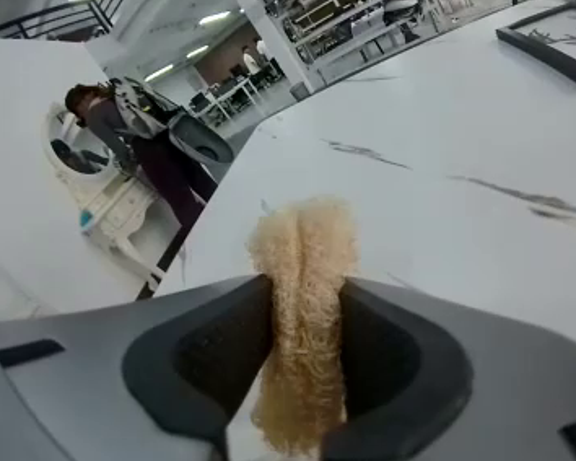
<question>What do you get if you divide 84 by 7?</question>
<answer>It's 12.</answer>
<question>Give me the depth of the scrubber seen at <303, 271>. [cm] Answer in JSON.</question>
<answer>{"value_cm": 9.4}</answer>
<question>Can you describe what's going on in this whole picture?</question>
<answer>A gripper with two dark fingers is holding a tan, fibrous piece of material over a white surface with dark marble-like streaks. To the left, a person wearing a backpack leans over a white vanity with an oval mirror. Farther back is a large room with desks, chairs and a couple of other people under ceiling lights.</answer>
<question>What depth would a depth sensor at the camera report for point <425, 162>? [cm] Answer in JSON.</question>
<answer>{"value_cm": 20.0}</answer>
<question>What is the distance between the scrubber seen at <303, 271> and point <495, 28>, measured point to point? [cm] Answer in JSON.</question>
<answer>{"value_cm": 48.6}</answer>
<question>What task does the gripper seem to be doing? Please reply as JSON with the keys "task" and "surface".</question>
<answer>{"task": "holding a scrubbing pad, possibly to wipe the surface", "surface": "white with dark marble-like streaks"}</answer>
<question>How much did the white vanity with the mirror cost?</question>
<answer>The photo can't tell me what it cost.</answer>
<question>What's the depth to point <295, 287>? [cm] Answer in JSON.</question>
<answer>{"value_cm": 9.5}</answer>
